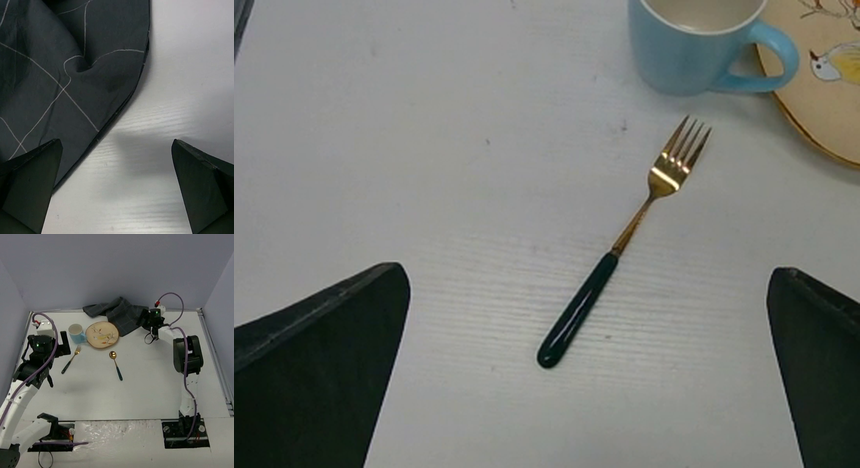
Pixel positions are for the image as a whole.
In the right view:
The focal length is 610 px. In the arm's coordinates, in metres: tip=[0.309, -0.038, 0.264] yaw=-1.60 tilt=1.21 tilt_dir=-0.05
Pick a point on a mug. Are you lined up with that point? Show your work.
Mug: pixel (700, 5)
Going straight down, the gripper lands at: (587, 361)
Offset right in the image ≈ 0.073 m
Offset up in the image ≈ 0.233 m
Image right, in the arm's axes = (cos(yaw), sin(yaw)) = (cos(-1.60), sin(-1.60)) = (-0.029, -1.000)
Image up, in the arm's axes = (-sin(yaw), cos(yaw)) = (1.000, -0.029)
Move = offset right · image right + offset up · image up = 0.073 · (-0.029, -1.000) + 0.233 · (1.000, -0.029) = (0.231, -0.080) m
Target = tip + move = (0.309, -0.038) + (0.231, -0.080) = (0.540, -0.118) m
Distance to move = √(0.231² + (-0.080)²) = 0.244 m
Lined up (within 0.02 m)? 0.244 ≥ 0.02, so no
